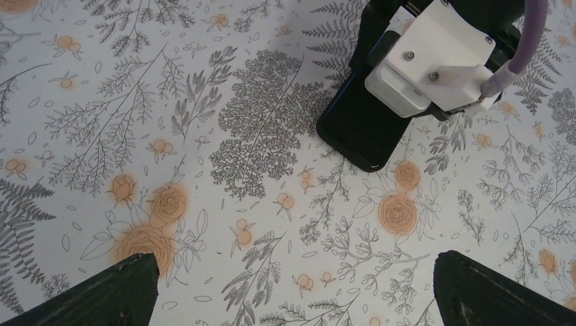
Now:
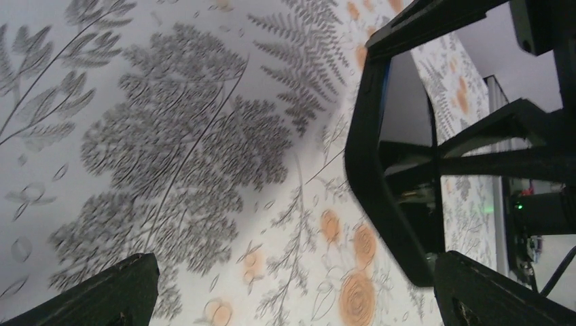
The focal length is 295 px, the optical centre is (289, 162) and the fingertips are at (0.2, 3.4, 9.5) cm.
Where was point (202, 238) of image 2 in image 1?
[275, 161]
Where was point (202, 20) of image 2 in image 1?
[273, 43]
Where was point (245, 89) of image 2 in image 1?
[301, 78]
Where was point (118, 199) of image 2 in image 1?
[234, 141]
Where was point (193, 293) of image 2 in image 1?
[271, 188]
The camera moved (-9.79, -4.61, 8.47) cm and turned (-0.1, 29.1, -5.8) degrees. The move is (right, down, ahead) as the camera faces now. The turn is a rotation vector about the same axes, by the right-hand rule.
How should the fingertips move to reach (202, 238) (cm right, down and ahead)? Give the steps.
Same point in image 1: (275, 161)
Lens distortion: small
With the camera's turn undone = (275, 161) rotated by (0.1, -29.1, 5.8) degrees = (107, 150)
Parallax in x = 107 − 202 = -95 px
Pixels from centre = 107 − 289 = -182 px
Depth = (focal length × move right − pixels from centre × move ahead) ÷ parallax = (295 × (-9.79) − (-182) × 8.47) ÷ (-95) = (-2888.05 − (-1541.54)) ÷ (-95) = -1346.51 ÷ (-95) = 14.2 cm
Right of the camera = (x − centre x) × depth ÷ focal length = (202 − 289) × 14.2 ÷ 295 = -4.2 cm
Down from the camera = (y − centre y) × depth ÷ focal length = (238 − 162) × 14.2 ÷ 295 = 3.7 cm
Offset = (right, down, depth) − fingertips = (-4.2, 3.7, 14.2) − (0.2, 3.4, 9.5) = (-4.4, 0.3, 4.7) cm
Between the fingers? no
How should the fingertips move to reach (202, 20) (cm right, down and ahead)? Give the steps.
Same point in image 1: (273, 43)
Lens distortion: small
With the camera's turn undone = (273, 43) rotated by (0.1, -29.1, 5.8) degrees = (119, 13)
Parallax in x = 119 − 202 = -83 px
Pixels from centre = 119 − 289 = -170 px
Depth = (focal length × move right − pixels from centre × move ahead) ÷ parallax = (295 × (-9.79) − (-170) × 8.47) ÷ (-83) = (-2888.05 − (-1439.9)) ÷ (-83) = -1448.15 ÷ (-83) = 17.4 cm
Right of the camera = (x − centre x) × depth ÷ focal length = (202 − 289) × 17.4 ÷ 295 = -5.1 cm
Down from the camera = (y − centre y) × depth ÷ focal length = (20 − 162) × 17.4 ÷ 295 = -8.4 cm
Offset = (right, down, depth) − fingertips = (-5.1, -8.4, 17.4) − (0.2, 3.4, 9.5) = (-5.3, -11.8, 7.9) cm
Between the fingers? no
